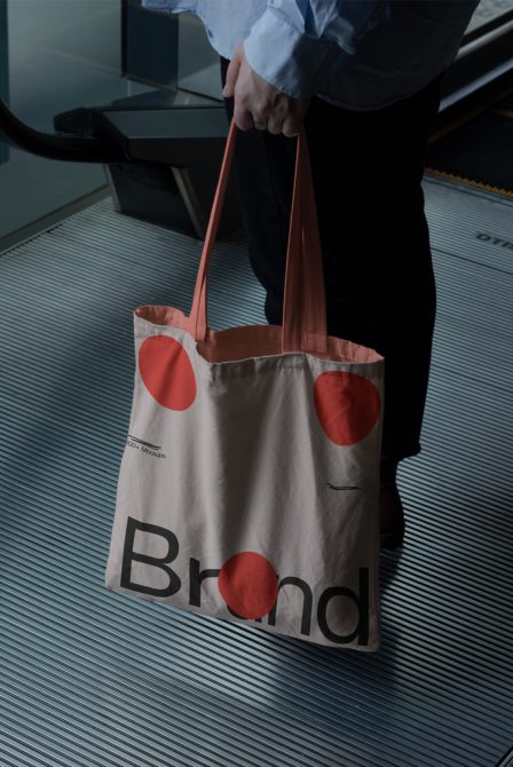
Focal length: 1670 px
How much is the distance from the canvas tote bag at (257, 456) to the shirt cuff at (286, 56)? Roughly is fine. The distance from the canvas tote bag at (257, 456) to the shirt cuff at (286, 56) is 0.5 m.
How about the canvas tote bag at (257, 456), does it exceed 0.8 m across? No
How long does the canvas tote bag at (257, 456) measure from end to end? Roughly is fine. Tip to tip, the canvas tote bag at (257, 456) measures about 0.7 m.
